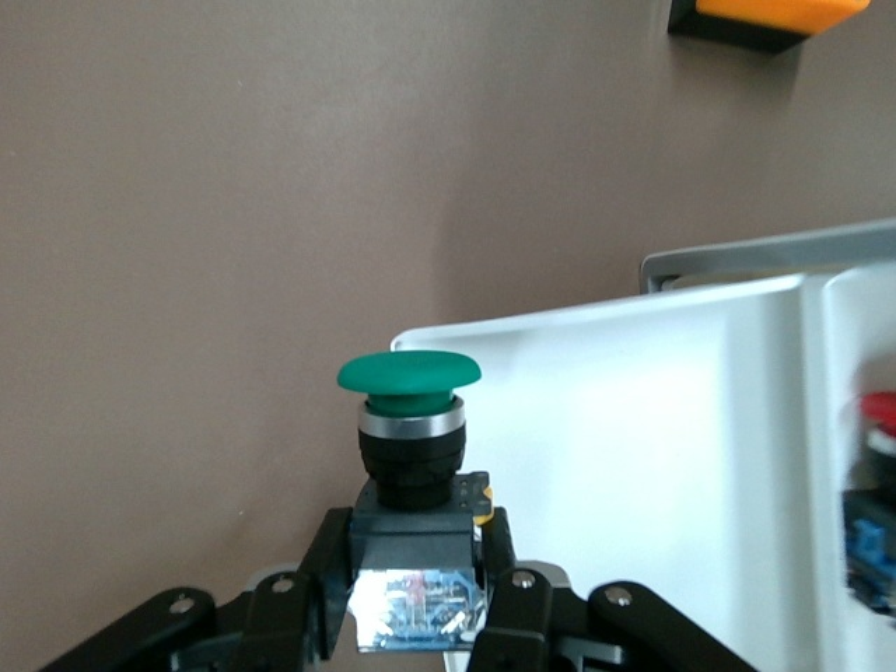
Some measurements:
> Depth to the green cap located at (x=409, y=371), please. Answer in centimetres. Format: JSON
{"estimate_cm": 14.0}
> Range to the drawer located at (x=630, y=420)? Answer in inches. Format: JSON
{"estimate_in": 10.5}
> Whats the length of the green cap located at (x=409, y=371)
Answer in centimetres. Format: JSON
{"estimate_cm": 3.4}
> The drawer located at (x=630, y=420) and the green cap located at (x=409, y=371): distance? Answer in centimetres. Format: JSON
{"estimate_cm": 16.4}
